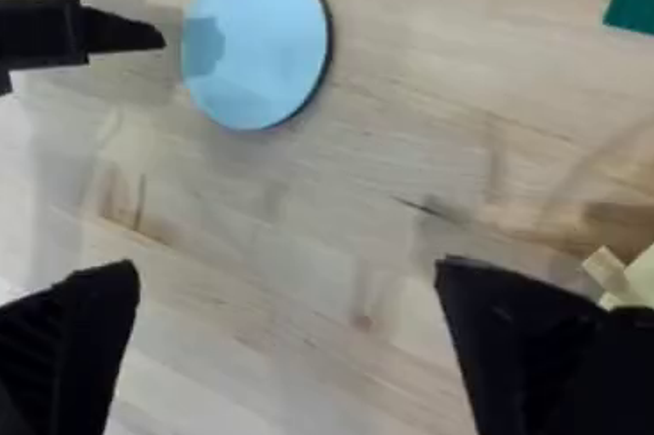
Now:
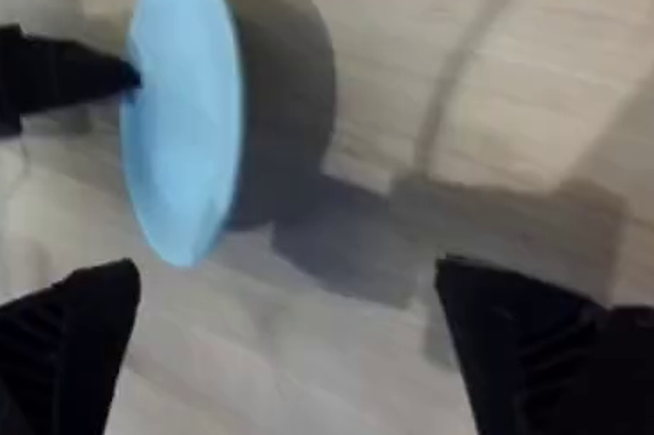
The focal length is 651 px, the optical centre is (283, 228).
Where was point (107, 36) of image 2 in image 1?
[187, 18]
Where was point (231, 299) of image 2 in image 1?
[250, 183]
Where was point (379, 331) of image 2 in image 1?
[344, 192]
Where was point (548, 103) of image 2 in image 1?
[442, 50]
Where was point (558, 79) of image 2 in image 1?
[447, 37]
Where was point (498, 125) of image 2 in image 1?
[416, 63]
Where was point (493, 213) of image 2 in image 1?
[412, 113]
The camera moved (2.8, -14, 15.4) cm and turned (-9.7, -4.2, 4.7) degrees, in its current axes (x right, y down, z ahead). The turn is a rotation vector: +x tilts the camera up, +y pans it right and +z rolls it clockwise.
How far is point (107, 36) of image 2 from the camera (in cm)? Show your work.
Match in image 1: (187, 18)
Lens distortion: small
Corrected for the turn = (187, 18) rotated by (9.7, 4.2, -4.7) degrees = (208, -102)
Shift in y = -102 - 36 = -138 px
Pixels from centre = -102 - 228 = -330 px
Depth = (focal length * move down - pixels from centre * move ahead) / shift = (651 * (-14) - (-330) * 15.4) / (-138) = (-9114 - (-5082)) / (-138) = -4032 / (-138) = 29.2 cm
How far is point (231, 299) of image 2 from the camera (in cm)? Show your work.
Match in image 1: (250, 183)
Lens distortion: small
Corrected for the turn = (250, 183) rotated by (9.7, 4.2, -4.7) degrees = (289, 71)
Shift in y = 71 - 299 = -228 px
Pixels from centre = 71 - 228 = -157 px
Depth = (focal length * move down - pixels from centre * move ahead) / shift = (651 * (-14) - (-157) * 15.4) / (-228) = (-9114 - (-2417.8)) / (-228) = -6696.2 / (-228) = 29.4 cm
